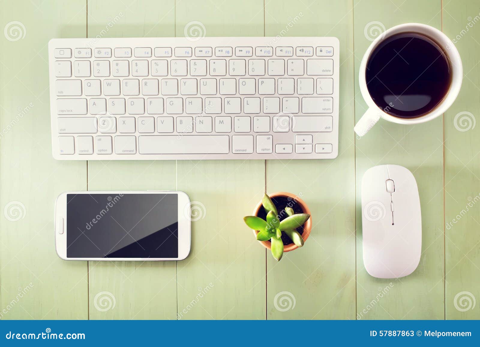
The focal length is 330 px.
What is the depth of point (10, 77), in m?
0.35
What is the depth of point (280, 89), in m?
0.33
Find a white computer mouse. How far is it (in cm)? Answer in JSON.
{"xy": [390, 222], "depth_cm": 32.3}
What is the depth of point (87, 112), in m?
0.33
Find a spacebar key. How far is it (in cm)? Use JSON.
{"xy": [184, 144], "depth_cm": 33.2}
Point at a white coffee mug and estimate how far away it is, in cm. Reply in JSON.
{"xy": [434, 112], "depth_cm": 29.8}
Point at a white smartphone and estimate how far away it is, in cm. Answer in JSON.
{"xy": [123, 225], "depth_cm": 33.7}
